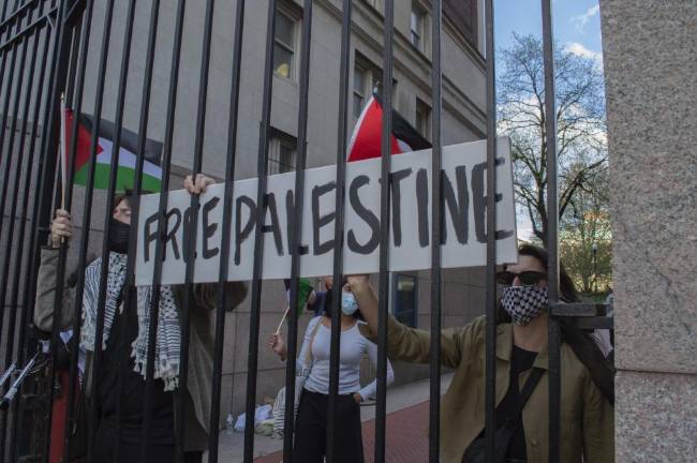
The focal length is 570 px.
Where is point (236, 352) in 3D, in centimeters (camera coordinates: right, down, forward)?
(-167, 180, 851)

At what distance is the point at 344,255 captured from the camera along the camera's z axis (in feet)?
6.61

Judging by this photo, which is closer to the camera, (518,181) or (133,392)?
(133,392)

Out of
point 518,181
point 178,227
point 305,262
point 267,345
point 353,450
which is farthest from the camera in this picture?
point 518,181

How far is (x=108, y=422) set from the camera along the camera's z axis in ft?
9.39

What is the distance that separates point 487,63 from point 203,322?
6.22 ft

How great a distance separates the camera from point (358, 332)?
516 centimetres

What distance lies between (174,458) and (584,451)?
188cm

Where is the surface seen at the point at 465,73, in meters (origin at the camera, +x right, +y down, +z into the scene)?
(3.63, -4.89, 17.67)

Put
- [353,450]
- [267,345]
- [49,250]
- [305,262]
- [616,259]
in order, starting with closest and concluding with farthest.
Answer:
[616,259] → [305,262] → [49,250] → [353,450] → [267,345]

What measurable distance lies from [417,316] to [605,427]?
1128 cm

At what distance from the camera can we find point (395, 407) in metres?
10.4

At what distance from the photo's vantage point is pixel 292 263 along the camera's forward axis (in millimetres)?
2078

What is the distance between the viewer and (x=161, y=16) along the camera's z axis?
7.91 meters

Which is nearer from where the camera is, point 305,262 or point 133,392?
point 305,262

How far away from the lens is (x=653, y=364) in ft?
4.36

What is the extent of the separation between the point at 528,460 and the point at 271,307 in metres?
7.36

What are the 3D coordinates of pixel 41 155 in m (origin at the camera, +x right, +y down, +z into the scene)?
(-1.73, -0.43, 3.23)

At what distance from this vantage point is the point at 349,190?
204cm

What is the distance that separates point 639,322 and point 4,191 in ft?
11.6

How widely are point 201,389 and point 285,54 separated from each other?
9210 mm

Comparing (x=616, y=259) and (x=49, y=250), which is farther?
(x=49, y=250)

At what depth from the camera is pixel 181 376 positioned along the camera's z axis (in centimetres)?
234
